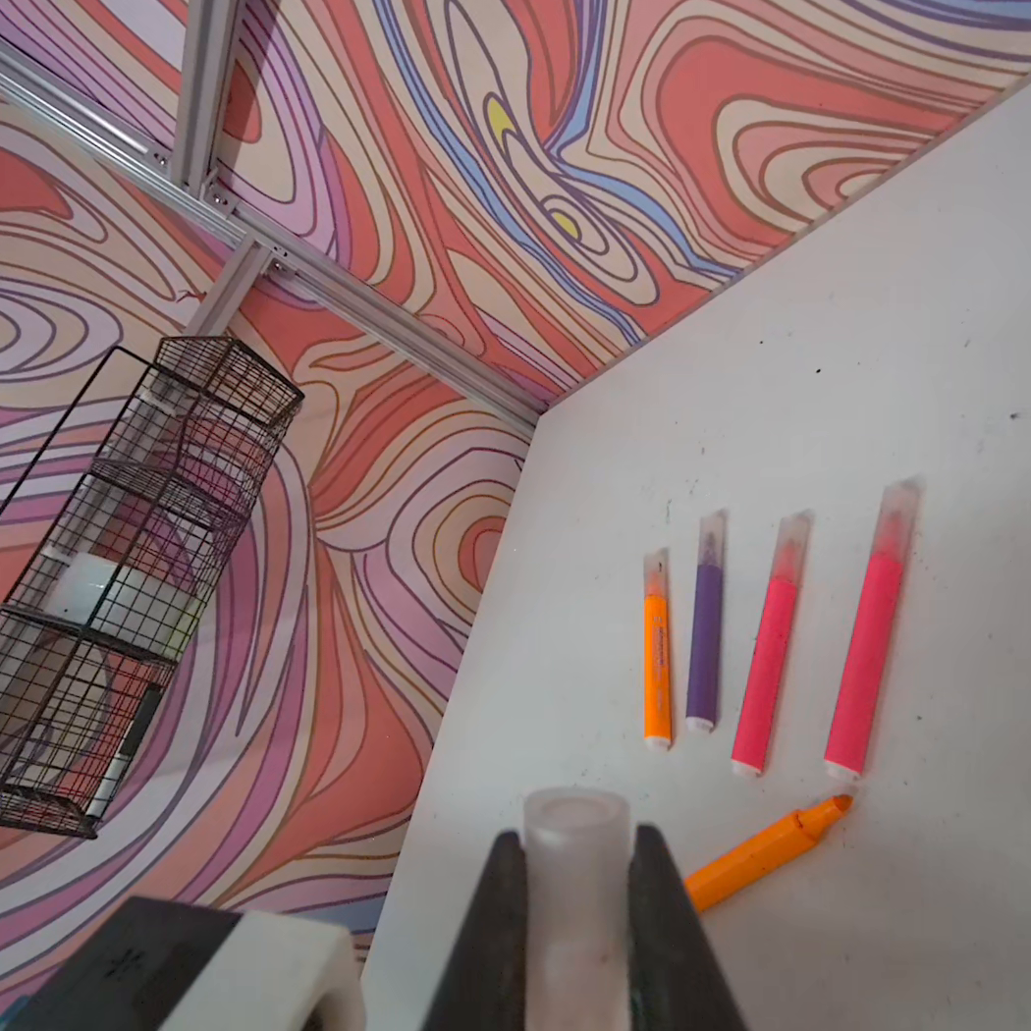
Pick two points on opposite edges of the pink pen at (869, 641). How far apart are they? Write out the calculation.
Real size ≈ 13.6 cm
Edge pixels: (840, 778), (904, 481)
Apparent size = √((904 - 840)² + (778 - 481)²) = 304 px
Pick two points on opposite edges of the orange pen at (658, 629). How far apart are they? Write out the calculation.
Real size ≈ 13.3 cm
Edge pixels: (658, 551), (658, 748)
Apparent size = 748 - 551 = 197 px
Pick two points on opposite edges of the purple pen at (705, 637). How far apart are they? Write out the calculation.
Real size ≈ 13.7 cm
Edge pixels: (701, 732), (712, 515)
Apparent size = √((712 - 701)² + (732 - 515)²) = 217 px
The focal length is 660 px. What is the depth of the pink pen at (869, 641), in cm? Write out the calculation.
Depth = focal length · real size / apparent size = 660 · 13.6 / 304 = 29.5 cm
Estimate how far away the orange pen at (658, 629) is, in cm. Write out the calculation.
Depth = focal length · real size / apparent size = 660 · 13.3 / 197 = 44.6 cm
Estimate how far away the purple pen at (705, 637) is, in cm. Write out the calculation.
Depth = focal length · real size / apparent size = 660 · 13.7 / 217 = 41.7 cm
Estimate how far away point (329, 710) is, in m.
0.69
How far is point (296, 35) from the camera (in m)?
0.56
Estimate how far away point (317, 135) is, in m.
0.64
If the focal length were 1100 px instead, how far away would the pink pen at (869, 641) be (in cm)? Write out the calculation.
Depth = focal length · real size / apparent size = 1100 · 13.6 / 304 = 49.2 cm
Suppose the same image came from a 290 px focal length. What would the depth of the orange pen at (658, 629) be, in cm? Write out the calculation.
Depth = focal length · real size / apparent size = 290 · 13.3 / 197 = 19.6 cm
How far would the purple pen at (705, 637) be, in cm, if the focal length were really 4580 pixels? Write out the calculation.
Depth = focal length · real size / apparent size = 4580 · 13.7 / 217 = 289.2 cm
